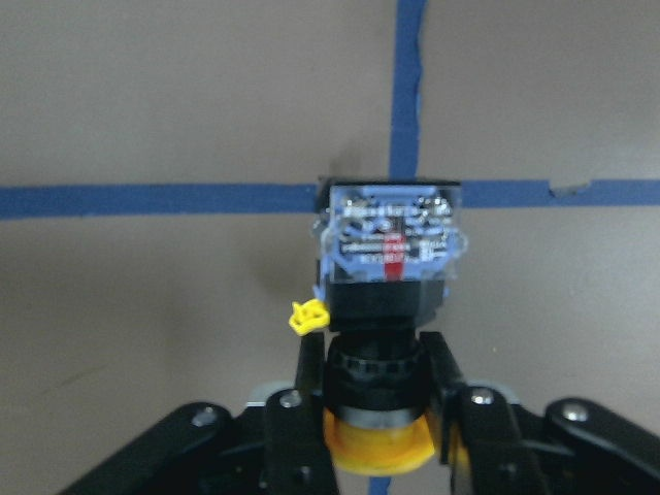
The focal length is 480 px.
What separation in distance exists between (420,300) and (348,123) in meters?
0.06

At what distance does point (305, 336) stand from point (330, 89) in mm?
78

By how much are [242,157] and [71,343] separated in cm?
8.2

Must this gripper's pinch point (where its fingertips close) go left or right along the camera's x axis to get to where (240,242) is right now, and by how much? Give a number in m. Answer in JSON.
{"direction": "left", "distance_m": 0.043}

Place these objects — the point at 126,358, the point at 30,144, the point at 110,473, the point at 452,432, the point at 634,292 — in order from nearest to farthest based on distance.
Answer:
1. the point at 110,473
2. the point at 452,432
3. the point at 30,144
4. the point at 126,358
5. the point at 634,292

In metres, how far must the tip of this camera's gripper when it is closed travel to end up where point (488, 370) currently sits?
0.06

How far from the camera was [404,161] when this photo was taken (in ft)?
0.53

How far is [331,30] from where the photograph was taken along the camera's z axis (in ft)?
0.47

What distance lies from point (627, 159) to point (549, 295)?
0.185ft

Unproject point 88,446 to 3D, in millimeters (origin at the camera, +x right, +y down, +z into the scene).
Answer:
(-86, 69, 166)

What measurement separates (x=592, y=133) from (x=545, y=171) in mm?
21

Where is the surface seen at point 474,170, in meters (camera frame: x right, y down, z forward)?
(0.047, -0.026, 0.165)

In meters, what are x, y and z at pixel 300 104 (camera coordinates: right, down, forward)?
(-0.012, -0.044, 0.149)

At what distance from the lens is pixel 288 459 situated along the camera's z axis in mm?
85

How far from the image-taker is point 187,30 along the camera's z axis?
5.42 inches

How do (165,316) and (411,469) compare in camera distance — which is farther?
(165,316)

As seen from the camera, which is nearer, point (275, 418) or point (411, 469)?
point (275, 418)

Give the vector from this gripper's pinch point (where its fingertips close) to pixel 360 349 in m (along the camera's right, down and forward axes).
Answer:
(-0.006, -0.011, -0.032)

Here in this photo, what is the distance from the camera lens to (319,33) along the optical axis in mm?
144

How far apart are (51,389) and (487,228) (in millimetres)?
157

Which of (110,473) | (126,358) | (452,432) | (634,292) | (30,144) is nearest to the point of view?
(110,473)

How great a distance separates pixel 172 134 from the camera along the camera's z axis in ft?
0.48

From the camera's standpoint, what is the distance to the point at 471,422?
4.09 inches

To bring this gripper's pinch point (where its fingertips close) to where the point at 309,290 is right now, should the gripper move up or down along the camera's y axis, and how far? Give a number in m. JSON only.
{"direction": "up", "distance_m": 0.023}

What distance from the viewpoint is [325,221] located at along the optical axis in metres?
0.12

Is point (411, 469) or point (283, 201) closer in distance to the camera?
point (411, 469)

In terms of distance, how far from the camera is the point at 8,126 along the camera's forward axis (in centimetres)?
13.7
